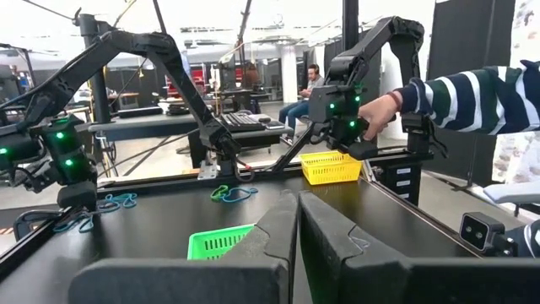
### left or right of the jaws: the green basket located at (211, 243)
left

### in gripper frame, up/down to the green basket in centimeters? Use signs: + is up.
-20.6

### how far do I still have to push forward to be even with the green basket
Measure in centimeters.
23.8

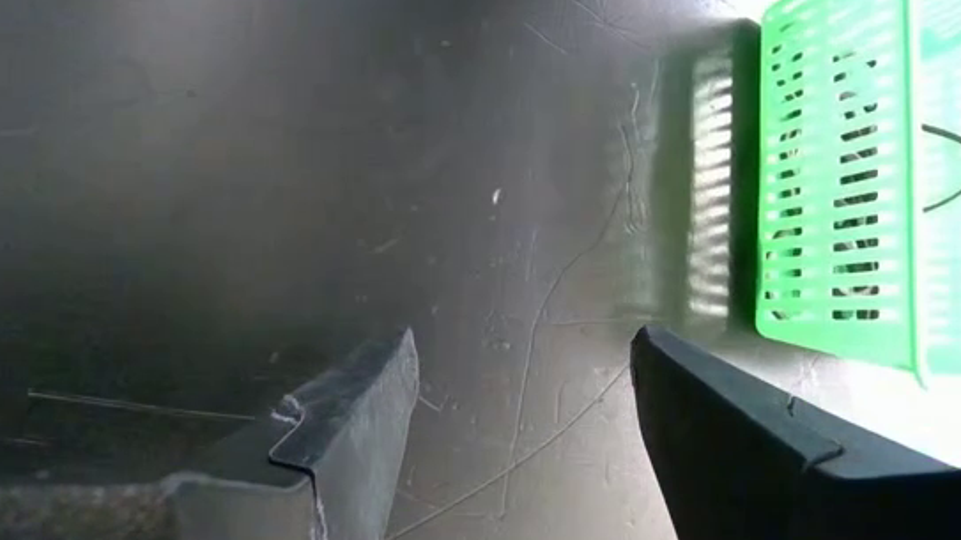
### left or right of the jaws: the green basket located at (903, 277)
right

### how far do I still have to push forward to be even with the green basket located at (903, 277)
Measure in centimeters.
4.9

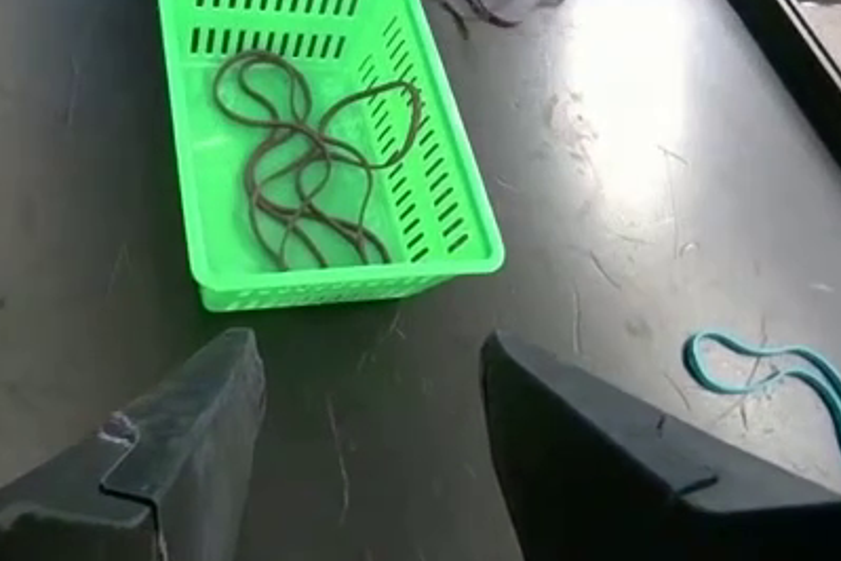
### how far do I still have to push forward to be even with the green basket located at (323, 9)
Measure in centimeters.
23.9

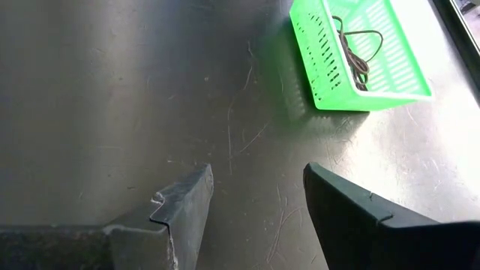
### how far do I still have to push forward to be even with the green basket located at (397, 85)
Measure in centimeters.
16.6

